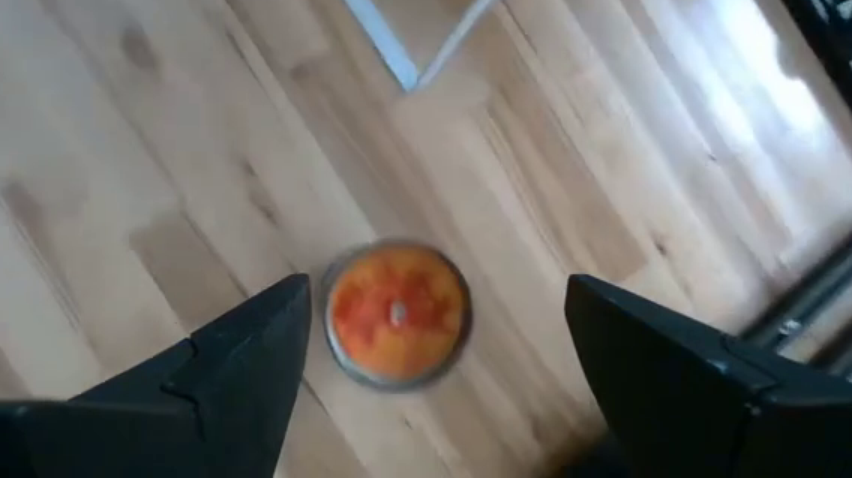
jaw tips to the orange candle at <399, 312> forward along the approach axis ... 12.5 cm
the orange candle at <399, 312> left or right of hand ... Left
